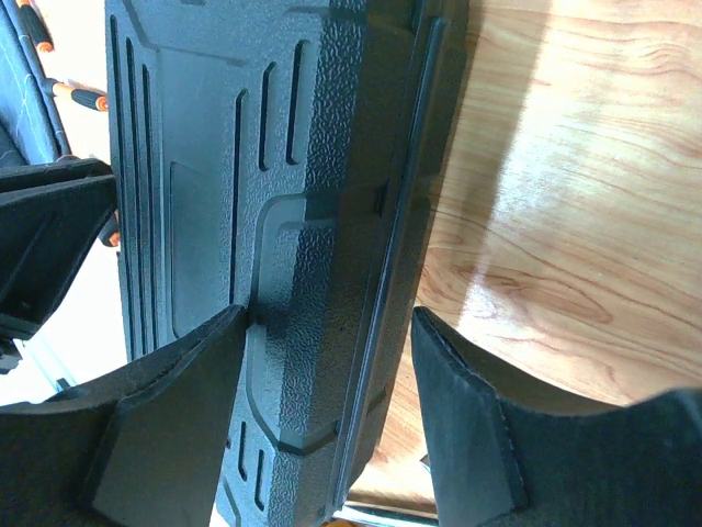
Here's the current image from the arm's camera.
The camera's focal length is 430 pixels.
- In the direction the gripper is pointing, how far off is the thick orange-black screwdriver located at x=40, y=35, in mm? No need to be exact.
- 319 millimetres
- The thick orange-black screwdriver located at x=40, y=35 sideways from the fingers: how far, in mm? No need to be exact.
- Left 272 millimetres
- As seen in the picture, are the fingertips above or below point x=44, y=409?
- Above
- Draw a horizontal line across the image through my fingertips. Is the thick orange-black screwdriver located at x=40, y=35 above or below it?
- Above
